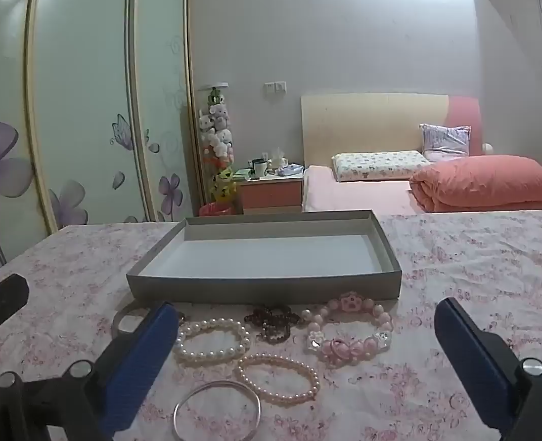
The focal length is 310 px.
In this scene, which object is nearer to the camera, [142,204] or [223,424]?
[223,424]

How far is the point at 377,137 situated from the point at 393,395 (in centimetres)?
224.9

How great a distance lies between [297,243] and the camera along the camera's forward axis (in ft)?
1.569

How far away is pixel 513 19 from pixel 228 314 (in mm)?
3177

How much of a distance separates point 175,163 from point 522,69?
3038 millimetres

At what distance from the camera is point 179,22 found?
1.999 m

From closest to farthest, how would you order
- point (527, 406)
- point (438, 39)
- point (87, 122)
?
point (527, 406) → point (87, 122) → point (438, 39)

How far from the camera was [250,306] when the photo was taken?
1.096 ft

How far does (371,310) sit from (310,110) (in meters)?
2.136

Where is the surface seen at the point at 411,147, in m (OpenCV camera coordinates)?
(1.066, -0.567, 2.164)

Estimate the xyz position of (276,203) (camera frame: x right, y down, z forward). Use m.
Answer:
(0.037, -0.121, 2.195)

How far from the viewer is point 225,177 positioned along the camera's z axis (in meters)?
2.305

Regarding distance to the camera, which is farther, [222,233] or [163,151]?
[163,151]

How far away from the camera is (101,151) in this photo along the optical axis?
1338mm

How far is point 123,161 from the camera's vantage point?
5.005 ft

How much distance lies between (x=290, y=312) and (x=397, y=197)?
1440mm

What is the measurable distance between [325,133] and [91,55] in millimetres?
1694

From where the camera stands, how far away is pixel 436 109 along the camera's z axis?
2.050 meters

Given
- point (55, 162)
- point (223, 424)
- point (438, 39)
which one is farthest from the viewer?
point (438, 39)

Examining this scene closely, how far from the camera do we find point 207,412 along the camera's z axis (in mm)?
203

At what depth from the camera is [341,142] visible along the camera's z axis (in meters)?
2.247

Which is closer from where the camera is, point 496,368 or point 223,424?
point 496,368

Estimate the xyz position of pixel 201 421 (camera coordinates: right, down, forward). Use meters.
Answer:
(-0.056, 0.150, 0.194)
